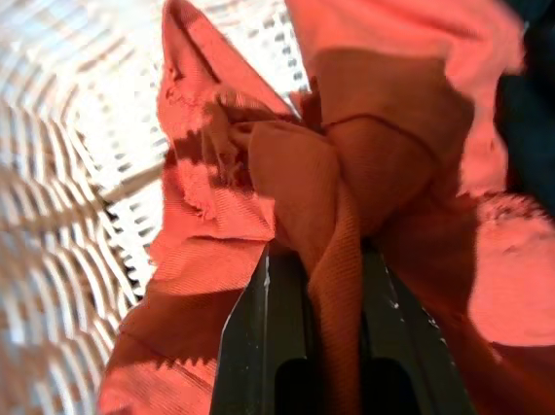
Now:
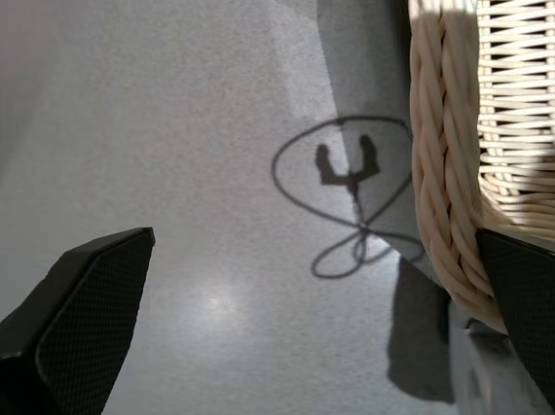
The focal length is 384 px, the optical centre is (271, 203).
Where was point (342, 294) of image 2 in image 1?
out of view
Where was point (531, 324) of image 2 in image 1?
on the gripper
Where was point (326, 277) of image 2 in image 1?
out of view
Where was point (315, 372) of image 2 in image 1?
out of view
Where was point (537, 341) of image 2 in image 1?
on the gripper
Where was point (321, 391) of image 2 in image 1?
out of view
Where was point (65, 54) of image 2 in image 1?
out of view
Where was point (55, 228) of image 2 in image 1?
out of view
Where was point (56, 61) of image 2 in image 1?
out of view
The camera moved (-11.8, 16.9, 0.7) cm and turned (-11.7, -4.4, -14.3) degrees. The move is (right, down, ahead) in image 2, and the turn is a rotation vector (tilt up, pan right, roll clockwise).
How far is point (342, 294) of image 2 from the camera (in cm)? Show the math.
In image 1: out of view, so can't triangulate
Depth: about 52.6 cm
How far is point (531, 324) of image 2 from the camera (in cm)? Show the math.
In image 1: it moves with the camera, so can't triangulate
Depth: about 8.3 cm
